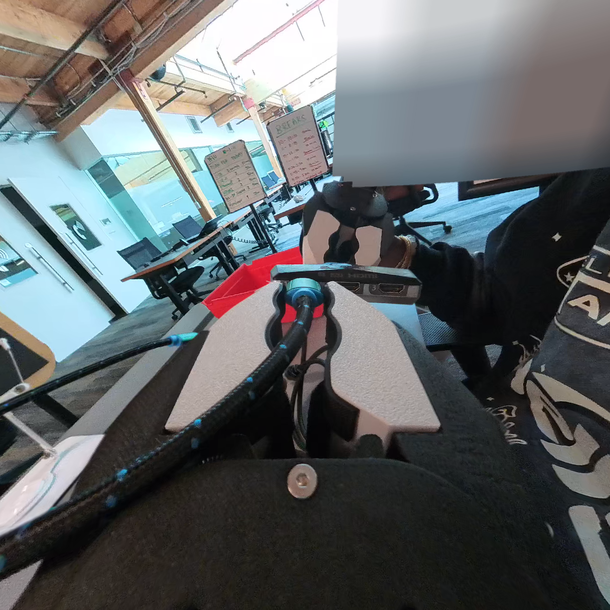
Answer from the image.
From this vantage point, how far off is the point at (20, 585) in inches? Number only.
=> 12.0
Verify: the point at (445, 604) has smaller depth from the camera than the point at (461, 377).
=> yes
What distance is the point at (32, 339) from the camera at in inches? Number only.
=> 17.9
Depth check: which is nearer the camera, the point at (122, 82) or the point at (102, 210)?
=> point at (122, 82)
